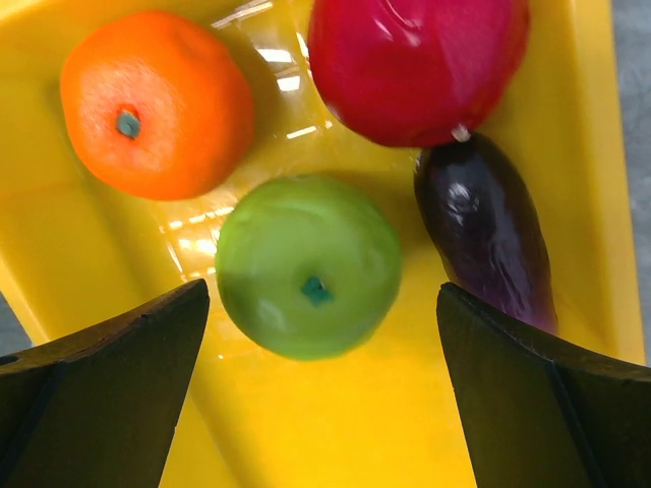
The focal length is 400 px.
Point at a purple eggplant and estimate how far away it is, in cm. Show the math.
Location: (475, 203)
Edges: (443, 258), (538, 224)
Apparent size = sqrt((538 - 443)^2 + (258 - 224)^2) = 101 px
True size ≈ 4.0 cm
Depth = focal length * true size / apparent size = 400 * 4.0 / 101 = 15.8 cm
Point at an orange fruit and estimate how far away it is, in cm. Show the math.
Location: (157, 97)
Edges: (73, 143), (241, 72)
Apparent size = sqrt((241 - 73)^2 + (143 - 72)^2) = 182 px
True size ≈ 7.0 cm
Depth = focal length * true size / apparent size = 400 * 7.0 / 182 = 15.4 cm
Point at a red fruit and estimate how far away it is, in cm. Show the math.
Location: (410, 71)
Edges: (312, 73), (513, 73)
Apparent size = 513 - 312 = 201 px
True size ≈ 6.5 cm
Depth = focal length * true size / apparent size = 400 * 6.5 / 201 = 12.9 cm
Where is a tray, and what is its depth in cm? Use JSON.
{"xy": [367, 417], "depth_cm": 24.6}
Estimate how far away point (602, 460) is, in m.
0.060
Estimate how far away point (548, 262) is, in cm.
16.8
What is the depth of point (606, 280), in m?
0.140
